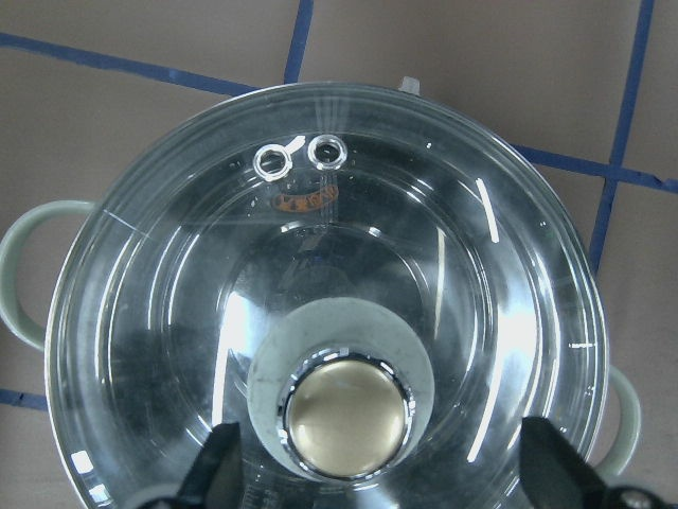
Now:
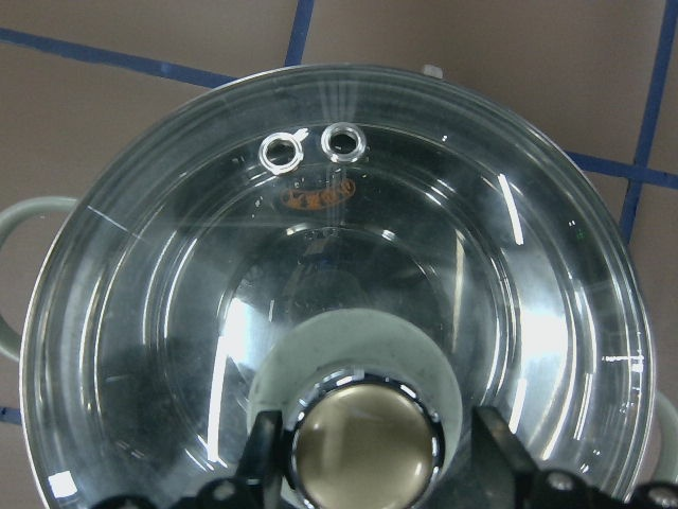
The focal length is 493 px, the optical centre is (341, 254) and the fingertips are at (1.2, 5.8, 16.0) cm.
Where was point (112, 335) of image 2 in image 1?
[124, 324]
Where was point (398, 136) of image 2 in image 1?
[380, 142]
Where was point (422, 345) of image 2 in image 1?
[398, 328]
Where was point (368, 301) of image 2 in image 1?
[355, 292]
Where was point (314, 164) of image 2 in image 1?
[304, 168]
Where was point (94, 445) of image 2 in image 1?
[109, 424]
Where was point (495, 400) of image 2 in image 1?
[474, 380]
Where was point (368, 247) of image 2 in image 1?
[356, 243]
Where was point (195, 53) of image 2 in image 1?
[201, 61]
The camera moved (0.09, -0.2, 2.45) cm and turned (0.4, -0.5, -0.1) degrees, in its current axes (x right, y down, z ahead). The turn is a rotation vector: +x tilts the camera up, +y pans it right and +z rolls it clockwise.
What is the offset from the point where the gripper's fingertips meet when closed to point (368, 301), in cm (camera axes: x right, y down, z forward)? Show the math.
In image 1: (355, 292)
Lens distortion: small
Corrected for the turn = (355, 292) rotated by (-0.4, 0.5, 0.1) degrees = (359, 296)
Parallax in x = 359 - 368 = -9 px, too small to triangulate
Depth ≈ 22.5 cm
Right of the camera = (x - centre x) × depth / focal length = (368 - 341) × 22.5 / 493 = 1.2 cm
Down from the camera = (y - centre y) × depth / focal length = (301 - 254) × 22.5 / 493 = 2.1 cm
From the fingertips = (right, down, depth) - fingertips = (1.2, 2.1, 22.5) - (1.2, 5.8, 16.0) = (0.0, -3.7, 6.5) cm
Between the fingers? no
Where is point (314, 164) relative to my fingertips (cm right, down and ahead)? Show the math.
In image 1: (304, 168)
Lens distortion: small
Corrected for the turn = (304, 168) rotated by (-0.4, 0.5, 0.1) degrees = (309, 172)
Parallax in y = 172 - 164 = 8 px, too small to triangulate
Depth ≈ 19.6 cm
Right of the camera = (x - centre x) × depth / focal length = (314 - 341) × 19.6 / 493 = -1.1 cm
Down from the camera = (y - centre y) × depth / focal length = (164 - 254) × 19.6 / 493 = -3.6 cm
From the fingertips = (right, down, depth) - fingertips = (-1.1, -3.6, 19.6) - (1.2, 5.8, 16.0) = (-2.3, -9.4, 3.6) cm
Between the fingers? no
